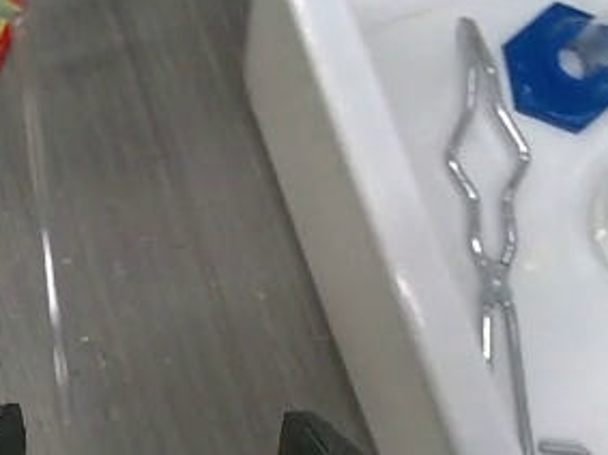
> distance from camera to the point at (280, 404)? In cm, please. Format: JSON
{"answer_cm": 36.0}
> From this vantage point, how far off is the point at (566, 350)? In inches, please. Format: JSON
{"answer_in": 15.1}
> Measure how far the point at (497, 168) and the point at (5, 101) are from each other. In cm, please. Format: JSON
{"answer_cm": 21.8}
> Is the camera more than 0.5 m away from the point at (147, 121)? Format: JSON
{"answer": false}
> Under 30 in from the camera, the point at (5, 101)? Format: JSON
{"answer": true}
